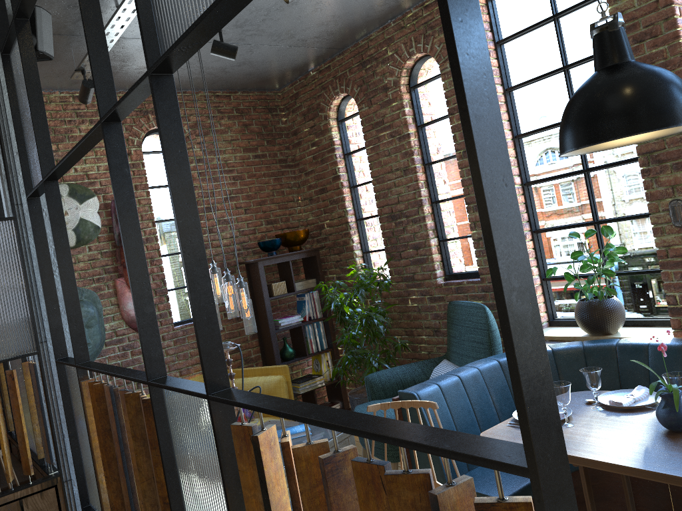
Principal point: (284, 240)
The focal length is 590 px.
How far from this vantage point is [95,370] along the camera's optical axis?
6.07 ft

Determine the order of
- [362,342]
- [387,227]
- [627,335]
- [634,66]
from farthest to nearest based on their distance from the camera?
[387,227], [362,342], [627,335], [634,66]

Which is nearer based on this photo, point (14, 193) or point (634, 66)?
point (634, 66)

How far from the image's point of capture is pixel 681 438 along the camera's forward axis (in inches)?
91.6

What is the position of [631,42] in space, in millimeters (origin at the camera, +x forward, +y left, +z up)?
(3212, -1893, 1085)

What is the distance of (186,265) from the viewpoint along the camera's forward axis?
1173 millimetres

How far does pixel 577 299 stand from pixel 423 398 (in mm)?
1432

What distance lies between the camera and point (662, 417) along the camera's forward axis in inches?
94.6

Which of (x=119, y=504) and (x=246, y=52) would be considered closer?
(x=119, y=504)

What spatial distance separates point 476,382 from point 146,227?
3.00 m

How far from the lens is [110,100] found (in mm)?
1486

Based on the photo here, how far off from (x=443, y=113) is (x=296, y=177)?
1.84 metres

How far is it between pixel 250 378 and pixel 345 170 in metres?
2.07

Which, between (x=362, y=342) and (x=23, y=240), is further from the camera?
(x=362, y=342)

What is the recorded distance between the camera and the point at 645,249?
358 centimetres

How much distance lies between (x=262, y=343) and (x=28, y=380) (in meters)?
2.65

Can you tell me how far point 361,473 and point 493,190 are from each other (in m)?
0.45

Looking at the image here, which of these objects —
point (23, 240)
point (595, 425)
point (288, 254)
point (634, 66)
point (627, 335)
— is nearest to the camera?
point (634, 66)

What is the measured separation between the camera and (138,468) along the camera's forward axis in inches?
64.1

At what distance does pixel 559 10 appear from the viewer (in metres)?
3.81

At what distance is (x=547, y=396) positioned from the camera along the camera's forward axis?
584 millimetres

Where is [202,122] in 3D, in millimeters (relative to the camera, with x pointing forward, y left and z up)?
(5471, 772, 1097)

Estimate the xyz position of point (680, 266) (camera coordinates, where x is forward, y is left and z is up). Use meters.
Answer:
(3.17, -2.14, -0.14)
